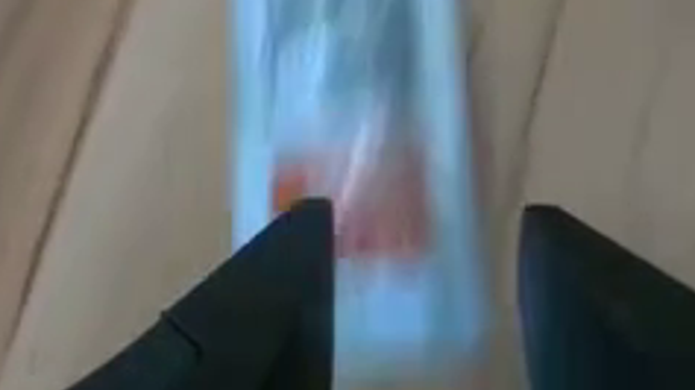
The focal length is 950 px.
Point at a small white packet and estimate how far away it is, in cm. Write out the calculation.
Pixel: (353, 139)
Edges: (235, 146), (466, 125)
Size in the image = sqrt((466 - 235)^2 + (146 - 125)^2) = 232 px
Real size ≈ 3.2 cm
Depth = focal length * real size / size in the image = 950 * 3.2 / 232 = 13.1 cm
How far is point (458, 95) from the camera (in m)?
0.126
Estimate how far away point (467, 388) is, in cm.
11.4
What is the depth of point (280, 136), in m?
0.130
